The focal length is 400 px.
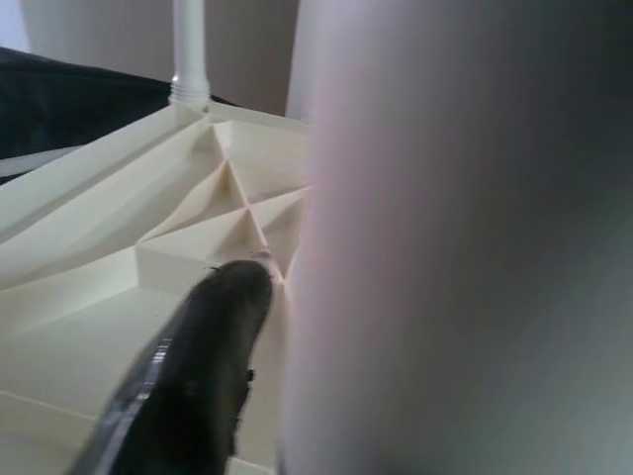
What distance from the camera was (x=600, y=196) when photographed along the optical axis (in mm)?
91

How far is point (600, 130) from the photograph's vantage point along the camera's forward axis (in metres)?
0.09

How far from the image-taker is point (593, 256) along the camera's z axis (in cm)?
9.3

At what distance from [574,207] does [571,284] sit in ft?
0.06

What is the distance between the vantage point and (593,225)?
3.62 inches

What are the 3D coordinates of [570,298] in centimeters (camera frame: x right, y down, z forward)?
(6.0, 1.6, 9.6)

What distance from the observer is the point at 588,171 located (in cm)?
9.3

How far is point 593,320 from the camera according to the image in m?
0.10

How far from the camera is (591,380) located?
0.318 ft

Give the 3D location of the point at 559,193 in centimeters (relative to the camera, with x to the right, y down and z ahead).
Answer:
(5.7, -0.9, 9.5)

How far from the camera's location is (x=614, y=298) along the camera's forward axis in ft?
0.30

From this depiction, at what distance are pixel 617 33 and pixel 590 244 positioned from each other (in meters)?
0.07

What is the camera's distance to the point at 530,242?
98 millimetres

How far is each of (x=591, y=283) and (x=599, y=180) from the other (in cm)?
2.4

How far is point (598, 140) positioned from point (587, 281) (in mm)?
33

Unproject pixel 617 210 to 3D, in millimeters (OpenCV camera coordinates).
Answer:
(67, -5, 90)

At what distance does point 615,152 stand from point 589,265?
2.6 cm
